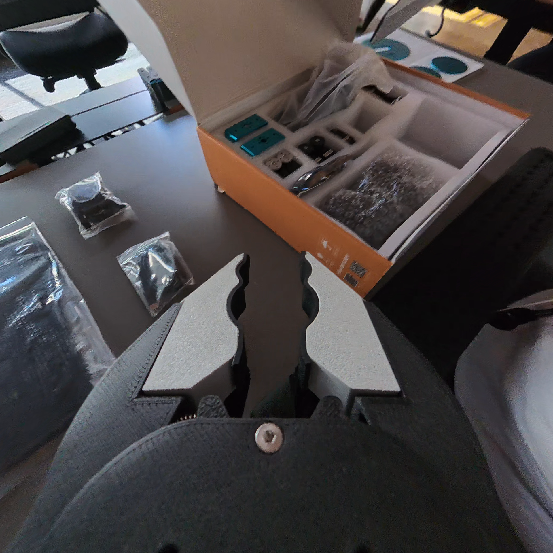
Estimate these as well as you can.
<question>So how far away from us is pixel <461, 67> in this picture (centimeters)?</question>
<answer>53.2 centimeters</answer>
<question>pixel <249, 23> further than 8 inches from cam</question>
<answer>yep</answer>
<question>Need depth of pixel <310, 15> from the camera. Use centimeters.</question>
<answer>38.2 centimeters</answer>
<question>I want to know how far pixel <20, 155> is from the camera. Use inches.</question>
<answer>15.0 inches</answer>
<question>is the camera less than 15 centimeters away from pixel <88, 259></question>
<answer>nope</answer>
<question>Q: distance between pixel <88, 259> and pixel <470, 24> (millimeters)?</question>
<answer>3645 millimeters</answer>
